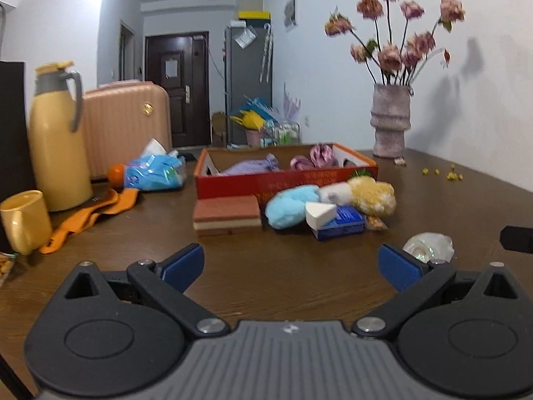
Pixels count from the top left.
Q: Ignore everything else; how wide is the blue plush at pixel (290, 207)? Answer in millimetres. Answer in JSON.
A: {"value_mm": 80}
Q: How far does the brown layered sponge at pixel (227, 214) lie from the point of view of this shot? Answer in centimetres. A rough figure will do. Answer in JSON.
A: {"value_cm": 38}
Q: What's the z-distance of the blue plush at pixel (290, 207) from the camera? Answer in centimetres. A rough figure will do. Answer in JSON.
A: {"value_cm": 38}
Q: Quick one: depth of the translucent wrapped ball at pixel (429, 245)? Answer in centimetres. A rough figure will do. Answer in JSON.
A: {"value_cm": 25}
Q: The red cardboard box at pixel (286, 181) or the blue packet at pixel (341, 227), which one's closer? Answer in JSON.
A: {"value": "blue packet"}
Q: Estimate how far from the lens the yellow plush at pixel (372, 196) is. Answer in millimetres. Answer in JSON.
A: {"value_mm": 398}
